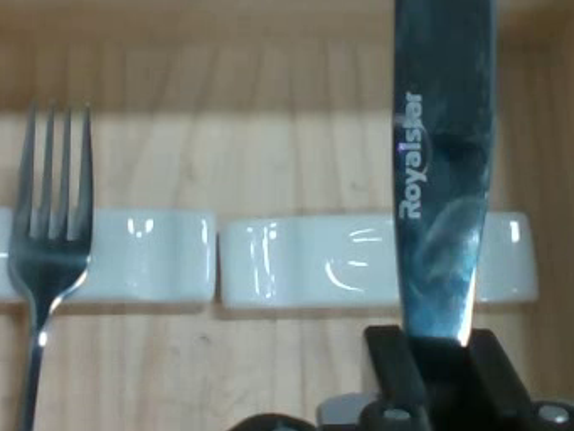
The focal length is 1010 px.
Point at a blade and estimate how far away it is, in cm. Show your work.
Location: (441, 103)
Opposite edges: (394, 71), (494, 71)
Size in the image = 494 - 394 = 100 px
Actual size ≈ 1.7 cm
Distance = focal length × actual size / size in the image = 1010 × 1.7 / 100 = 17.2 cm
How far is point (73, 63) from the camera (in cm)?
39.7
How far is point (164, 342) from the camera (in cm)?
36.6
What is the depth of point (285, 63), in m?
0.403
